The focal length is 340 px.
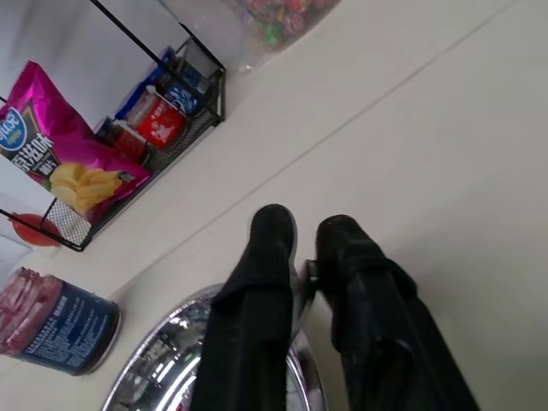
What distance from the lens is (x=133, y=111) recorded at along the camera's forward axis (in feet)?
1.384

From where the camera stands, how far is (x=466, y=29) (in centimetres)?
19.0

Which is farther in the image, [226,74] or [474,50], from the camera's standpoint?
[226,74]

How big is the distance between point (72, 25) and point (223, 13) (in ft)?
0.939

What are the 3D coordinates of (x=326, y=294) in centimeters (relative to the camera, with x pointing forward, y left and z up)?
(8.6, -1.5, -2.3)

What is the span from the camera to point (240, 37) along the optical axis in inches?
16.08

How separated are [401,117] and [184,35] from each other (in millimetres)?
457

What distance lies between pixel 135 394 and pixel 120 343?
0.083m

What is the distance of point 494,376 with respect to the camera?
92mm

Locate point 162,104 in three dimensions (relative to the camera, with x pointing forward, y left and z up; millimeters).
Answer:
(439, 141, 132)

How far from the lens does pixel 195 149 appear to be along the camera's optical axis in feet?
1.301

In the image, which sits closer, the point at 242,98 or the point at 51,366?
the point at 51,366

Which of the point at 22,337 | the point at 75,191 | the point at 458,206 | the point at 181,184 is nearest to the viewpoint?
the point at 458,206

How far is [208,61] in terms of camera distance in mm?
477

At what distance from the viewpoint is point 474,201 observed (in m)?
0.127

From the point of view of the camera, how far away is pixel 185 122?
0.458m

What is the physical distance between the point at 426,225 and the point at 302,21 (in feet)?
1.005

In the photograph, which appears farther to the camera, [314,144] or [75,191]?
[75,191]

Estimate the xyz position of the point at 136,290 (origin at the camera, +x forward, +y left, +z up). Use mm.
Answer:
(286, 114, -72)

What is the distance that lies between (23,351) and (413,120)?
11.25 inches

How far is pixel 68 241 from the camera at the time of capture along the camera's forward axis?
482mm

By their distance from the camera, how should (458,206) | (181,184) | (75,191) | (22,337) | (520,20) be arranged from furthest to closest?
(75,191)
(181,184)
(22,337)
(520,20)
(458,206)

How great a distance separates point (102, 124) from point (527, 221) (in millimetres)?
514
